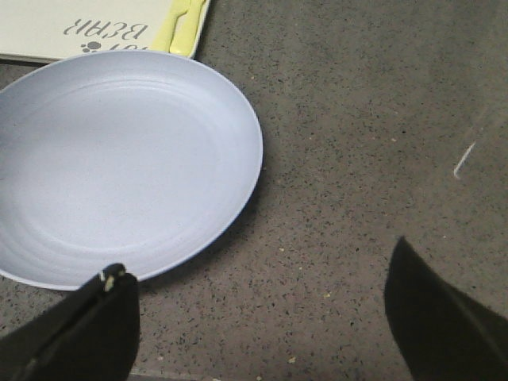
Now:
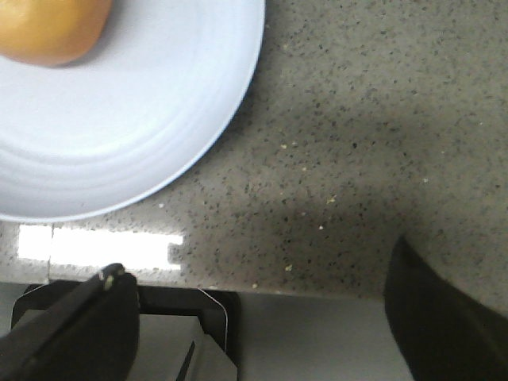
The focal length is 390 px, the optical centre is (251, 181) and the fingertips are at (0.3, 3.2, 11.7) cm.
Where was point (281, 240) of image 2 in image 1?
[283, 333]
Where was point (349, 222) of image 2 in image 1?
[346, 317]
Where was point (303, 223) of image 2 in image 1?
[303, 316]
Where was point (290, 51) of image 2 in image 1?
[282, 184]
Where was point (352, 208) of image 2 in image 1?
[347, 303]
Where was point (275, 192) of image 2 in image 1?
[276, 287]
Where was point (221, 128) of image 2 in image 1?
[228, 224]
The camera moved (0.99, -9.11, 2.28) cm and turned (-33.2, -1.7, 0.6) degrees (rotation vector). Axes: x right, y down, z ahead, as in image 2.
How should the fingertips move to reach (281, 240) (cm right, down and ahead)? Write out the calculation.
In image 1: (283, 333)
Lens distortion: small
Without the rotation = (283, 333) rotated by (33.2, 1.7, -0.6) degrees = (294, 98)
Disparity in y = 98 - 240 = -142 px
Pixels from centre = 98 - 181 = -83 px
Depth = (focal length * move down - pixels from centre * move ahead) / disparity = (390 * (-9.11) - (-83) * 2.28) / (-142) = (-3552.9 - (-189.24)) / (-142) = -3363.66 / (-142) = 23.7 cm
Right of the camera = (x - centre x) * depth / focal length = (281 - 251) * 23.7 / 390 = 1.8 cm
Down from the camera = (y - centre y) * depth / focal length = (240 - 181) * 23.7 / 390 = 3.6 cm
Offset = (right, down, depth) - fingertips = (1.8, 3.6, 23.7) - (0.3, 3.2, 11.7) = (1.5, 0.4, 12.0) cm
Between the fingers? no
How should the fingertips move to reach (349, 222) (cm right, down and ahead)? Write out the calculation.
In image 1: (346, 317)
Lens distortion: small
Without the rotation = (346, 317) rotated by (33.2, 1.7, -0.6) degrees = (356, 83)
Disparity in y = 83 - 222 = -139 px
Pixels from centre = 83 - 181 = -98 px
Depth = (focal length * move down - pixels from centre * move ahead) / disparity = (390 * (-9.11) - (-98) * 2.28) / (-139) = (-3552.9 - (-223.44)) / (-139) = -3329.46 / (-139) = 24.0 cm
Right of the camera = (x - centre x) * depth / focal length = (349 - 251) * 24.0 / 390 = 6.0 cm
Down from the camera = (y - centre y) * depth / focal length = (222 - 181) * 24.0 / 390 = 2.5 cm
Offset = (right, down, depth) - fingertips = (6.0, 2.5, 24.0) - (0.3, 3.2, 11.7) = (5.7, -0.7, 12.3) cm
Between the fingers? no
